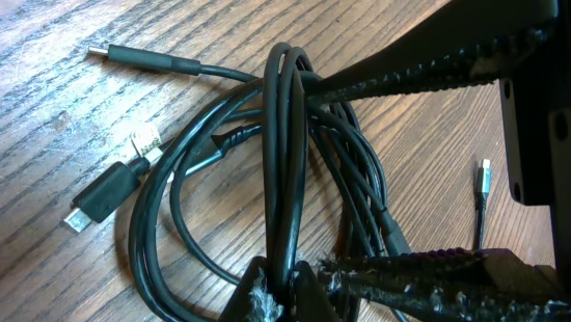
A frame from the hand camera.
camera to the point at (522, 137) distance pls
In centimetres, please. about 12.0 centimetres
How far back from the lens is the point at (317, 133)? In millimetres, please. about 180 millimetres
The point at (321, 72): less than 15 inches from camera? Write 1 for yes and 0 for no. 1
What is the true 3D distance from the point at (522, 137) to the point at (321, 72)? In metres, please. about 0.107 metres
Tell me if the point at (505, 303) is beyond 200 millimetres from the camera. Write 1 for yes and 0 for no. 0
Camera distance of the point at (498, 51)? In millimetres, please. about 95 millimetres
